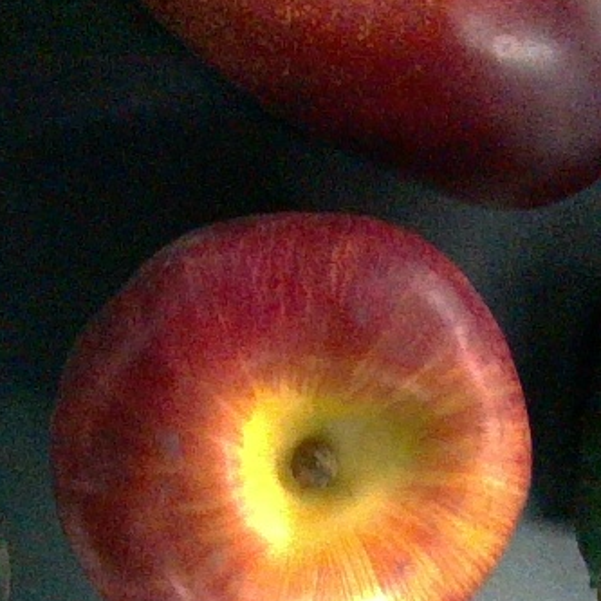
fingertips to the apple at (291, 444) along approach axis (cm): 1.0
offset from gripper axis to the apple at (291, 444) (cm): 0.1 left; 1.3 up
